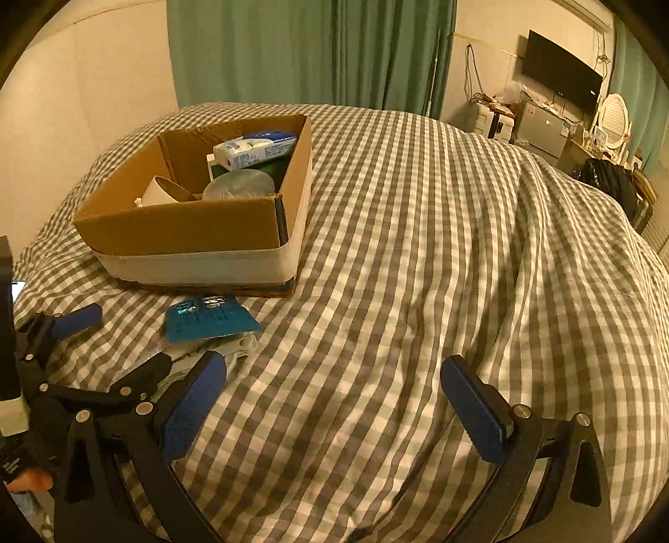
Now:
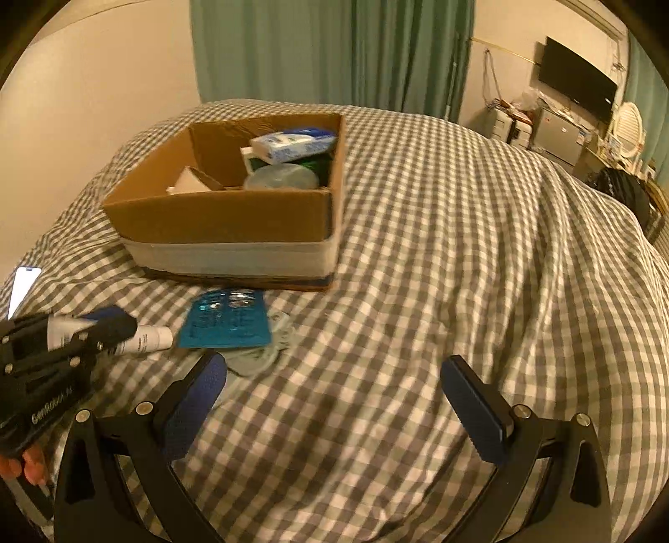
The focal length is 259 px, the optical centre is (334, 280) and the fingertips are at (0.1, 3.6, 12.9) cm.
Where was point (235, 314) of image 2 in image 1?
[207, 322]
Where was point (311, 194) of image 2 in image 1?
[261, 201]
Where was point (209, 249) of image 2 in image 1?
[172, 259]
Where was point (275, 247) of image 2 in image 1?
[234, 255]
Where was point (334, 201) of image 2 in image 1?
[286, 207]
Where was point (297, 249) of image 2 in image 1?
[255, 257]
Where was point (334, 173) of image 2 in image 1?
[287, 178]
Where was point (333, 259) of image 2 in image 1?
[293, 264]
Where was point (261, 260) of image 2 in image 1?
[223, 268]
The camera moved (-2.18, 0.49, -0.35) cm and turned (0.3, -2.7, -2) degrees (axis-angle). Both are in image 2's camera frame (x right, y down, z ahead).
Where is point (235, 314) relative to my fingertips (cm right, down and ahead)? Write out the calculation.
In image 1: (207, 322)
Lens distortion: too large to triangulate
Depth ≈ 18.7 cm
Right of the camera ≈ -7.6 cm
Down from the camera ≈ 2.6 cm
Offset = (right, down, depth) - fingertips = (-7.6, 2.6, 18.7) - (0.1, 3.6, 12.9) = (-7.7, -1.0, 5.8) cm
Between the fingers? no
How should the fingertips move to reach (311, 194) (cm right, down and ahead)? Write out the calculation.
In image 1: (261, 201)
Lens distortion: too large to triangulate
Depth ≈ 14.8 cm
Right of the camera ≈ -1.3 cm
Down from the camera ≈ -5.1 cm
Offset = (right, down, depth) - fingertips = (-1.3, -5.1, 14.8) - (0.1, 3.6, 12.9) = (-1.4, -8.7, 1.9) cm
Between the fingers? no
